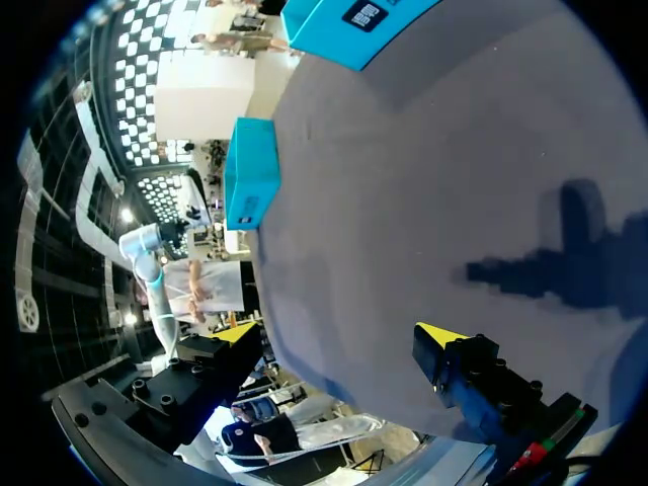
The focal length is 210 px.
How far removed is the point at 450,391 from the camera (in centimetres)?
6.6

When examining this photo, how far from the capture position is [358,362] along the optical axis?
384mm

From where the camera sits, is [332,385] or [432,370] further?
[332,385]

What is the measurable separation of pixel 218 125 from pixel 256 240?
18.607ft

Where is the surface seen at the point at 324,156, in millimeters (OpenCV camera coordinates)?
(-28, -190, 409)

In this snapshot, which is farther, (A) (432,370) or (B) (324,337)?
(B) (324,337)

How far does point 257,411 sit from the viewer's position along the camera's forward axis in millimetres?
2667

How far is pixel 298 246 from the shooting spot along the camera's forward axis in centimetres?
54.8

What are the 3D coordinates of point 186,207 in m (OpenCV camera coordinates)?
(-0.511, -0.141, 0.577)

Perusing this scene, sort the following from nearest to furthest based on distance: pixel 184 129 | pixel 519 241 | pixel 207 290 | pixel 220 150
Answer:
pixel 519 241 < pixel 207 290 < pixel 184 129 < pixel 220 150

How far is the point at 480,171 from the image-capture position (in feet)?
0.580

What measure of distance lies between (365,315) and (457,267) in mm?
192

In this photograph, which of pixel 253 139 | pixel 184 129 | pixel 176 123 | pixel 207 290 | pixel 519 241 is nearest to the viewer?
pixel 519 241

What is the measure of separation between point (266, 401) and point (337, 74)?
3974 mm

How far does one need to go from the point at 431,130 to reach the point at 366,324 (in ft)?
1.049

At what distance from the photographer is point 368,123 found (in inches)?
11.77

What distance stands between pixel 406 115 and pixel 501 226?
0.188 metres

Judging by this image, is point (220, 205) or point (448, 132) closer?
point (448, 132)

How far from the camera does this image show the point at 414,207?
255 mm

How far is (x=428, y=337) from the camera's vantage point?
95mm

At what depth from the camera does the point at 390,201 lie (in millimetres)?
288

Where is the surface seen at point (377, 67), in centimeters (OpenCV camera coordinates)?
(6.5, -30.6, 25.7)

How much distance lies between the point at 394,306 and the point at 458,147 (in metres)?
0.233
